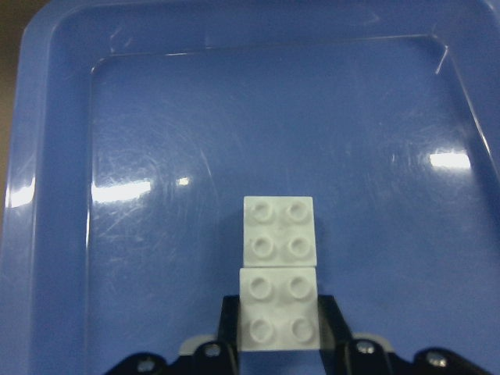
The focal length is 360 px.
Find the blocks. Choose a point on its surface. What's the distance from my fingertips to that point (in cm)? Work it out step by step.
Where the fingertips would meet: pixel (279, 320), depth ≈ 16.0 cm
Blocks: pixel (279, 233), depth ≈ 15.9 cm
Forward = object depth − fingertip depth = 15.9 − 16.0 = -0.1 cm
Right of the fingertips ≈ 0.0 cm
Down from the fingertips ≈ -3.8 cm
Straight-line distance = √(forward² + right² + down²) = √((-0.1)² + 0.0² + (-3.8)²) = 3.8 cm
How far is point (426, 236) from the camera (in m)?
0.183
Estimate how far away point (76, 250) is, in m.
0.170
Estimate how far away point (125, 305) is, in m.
0.166
